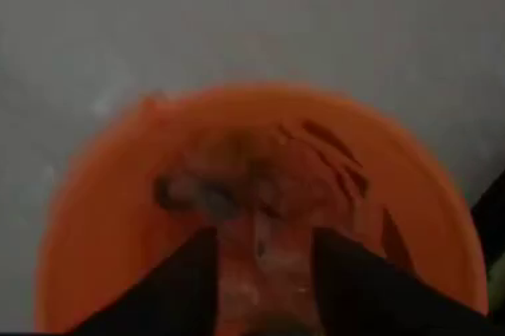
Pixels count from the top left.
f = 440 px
Input: The orange bucket at (406, 234): how far in front of the fingers, along the direction the hand points?
Output: Still 2.3 inches.
Input: how far left-right is the orange bucket at (406, 234) relative to the hand
Output: It's 2.4 inches to the right.
